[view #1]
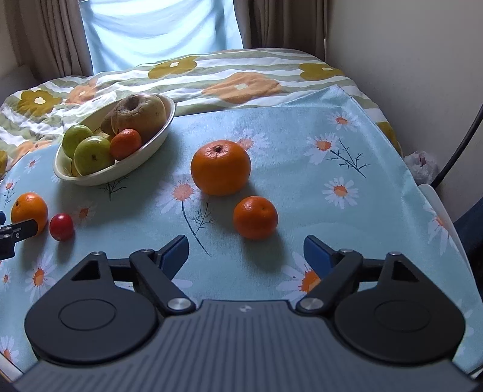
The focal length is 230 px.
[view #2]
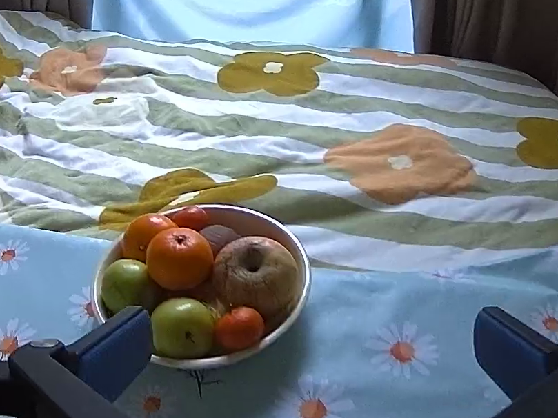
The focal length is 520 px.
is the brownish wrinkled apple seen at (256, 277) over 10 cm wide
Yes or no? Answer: No.
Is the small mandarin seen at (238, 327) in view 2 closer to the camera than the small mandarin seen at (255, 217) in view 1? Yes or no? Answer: No.
